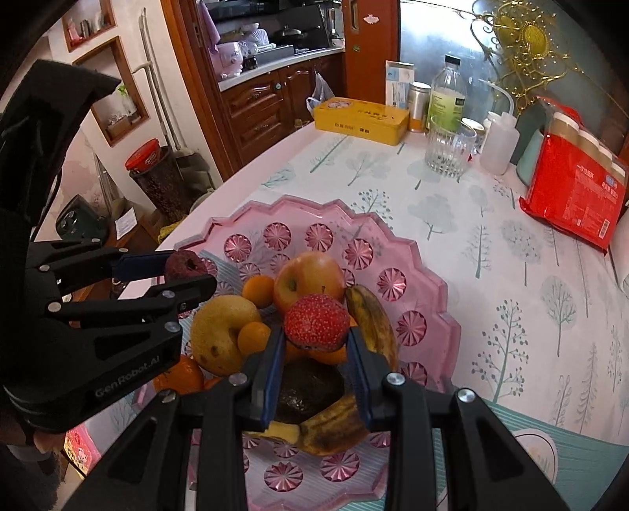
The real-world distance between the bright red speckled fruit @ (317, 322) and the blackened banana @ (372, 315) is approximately 80 millimeters.
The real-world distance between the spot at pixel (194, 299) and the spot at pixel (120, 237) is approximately 1186 millimeters.
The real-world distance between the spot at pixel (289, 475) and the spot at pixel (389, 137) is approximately 498 millimeters.
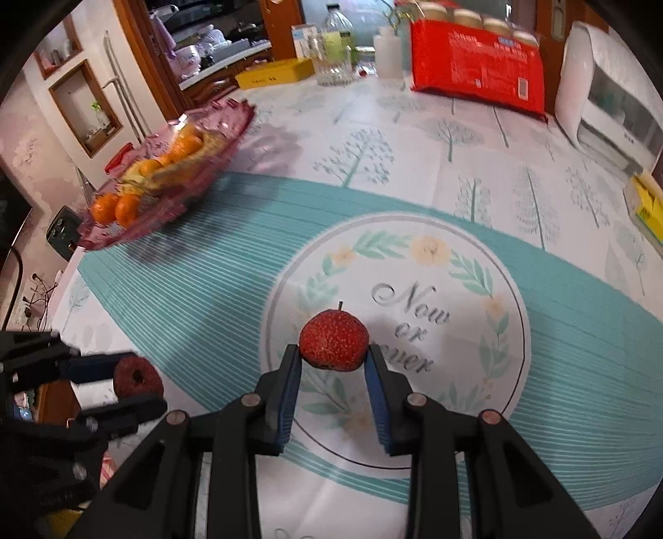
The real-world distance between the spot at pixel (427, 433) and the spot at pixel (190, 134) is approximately 357 millimeters.
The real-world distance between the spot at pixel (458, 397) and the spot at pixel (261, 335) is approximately 143 millimeters.
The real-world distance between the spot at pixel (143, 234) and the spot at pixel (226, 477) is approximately 230 millimeters.
